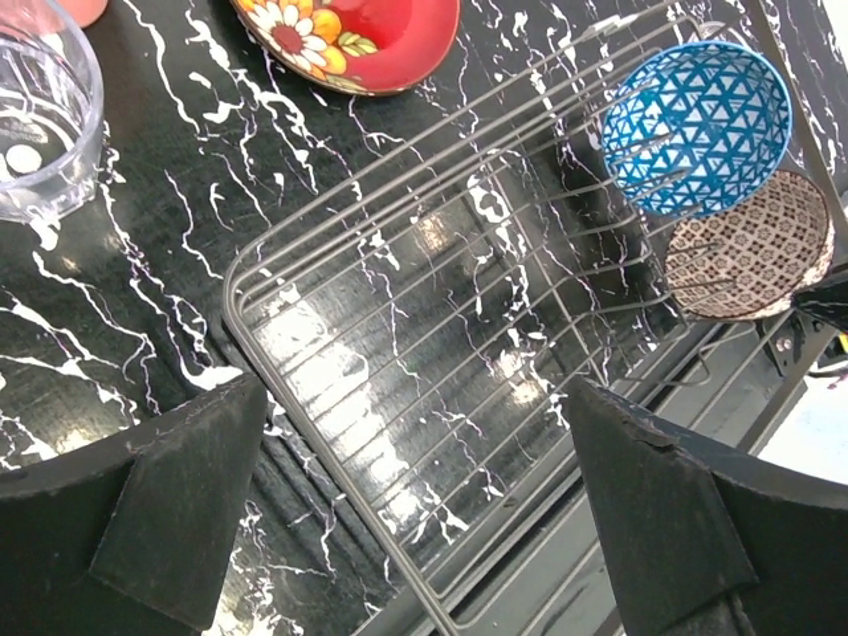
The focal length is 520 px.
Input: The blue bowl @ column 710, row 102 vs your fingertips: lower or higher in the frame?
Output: In the frame, the blue bowl @ column 710, row 102 appears higher than the fingertips.
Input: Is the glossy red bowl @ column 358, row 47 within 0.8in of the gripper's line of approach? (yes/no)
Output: No.
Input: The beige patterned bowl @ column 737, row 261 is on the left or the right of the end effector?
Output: Going by the photo, right.
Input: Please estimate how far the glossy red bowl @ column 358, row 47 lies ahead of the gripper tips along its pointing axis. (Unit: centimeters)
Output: Around 27cm forward.
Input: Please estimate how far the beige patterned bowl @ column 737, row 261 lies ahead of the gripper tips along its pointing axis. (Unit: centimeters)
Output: Approx. 21cm.
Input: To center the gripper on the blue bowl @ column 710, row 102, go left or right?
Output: I'm going with right.
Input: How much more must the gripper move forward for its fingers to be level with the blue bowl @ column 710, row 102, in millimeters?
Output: 257mm along the approach axis.
